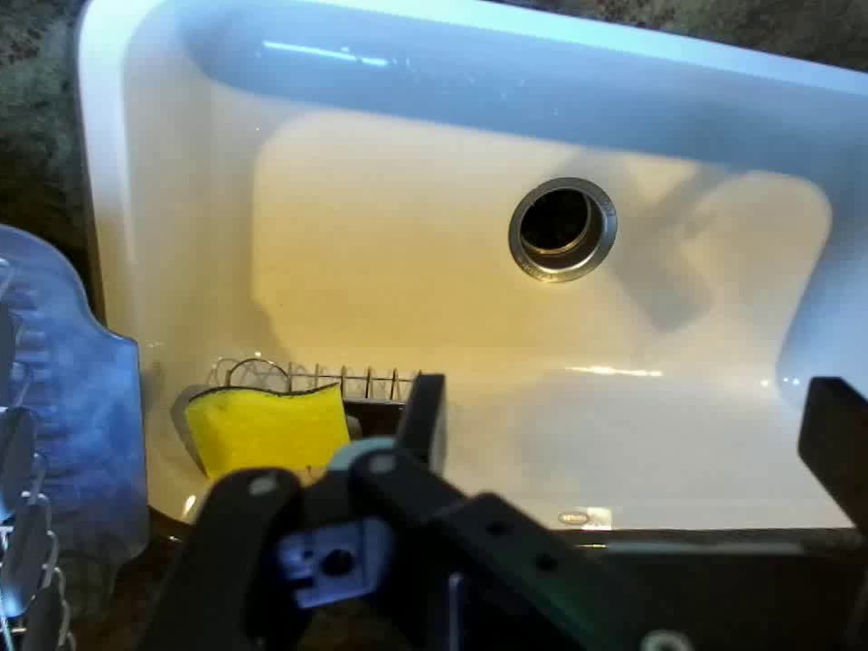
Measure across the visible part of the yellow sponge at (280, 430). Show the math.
Physical span ~ 13.2 cm
Edges: (183, 434), (348, 428)
Span in pixels = sqrt((348 - 183)**2 + (434 - 428)**2) = 165 px
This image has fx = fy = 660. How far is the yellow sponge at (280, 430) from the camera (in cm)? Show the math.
Depth = focal length * physical span / span in pixels = 660 * 13.2 / 165 = 52.8 cm
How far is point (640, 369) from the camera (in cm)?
77.1
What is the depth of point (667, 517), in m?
0.646
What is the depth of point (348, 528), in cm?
11.2
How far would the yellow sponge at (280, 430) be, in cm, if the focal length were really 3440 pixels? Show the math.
Depth = focal length * physical span / span in pixels = 3440 * 13.2 / 165 = 275.2 cm
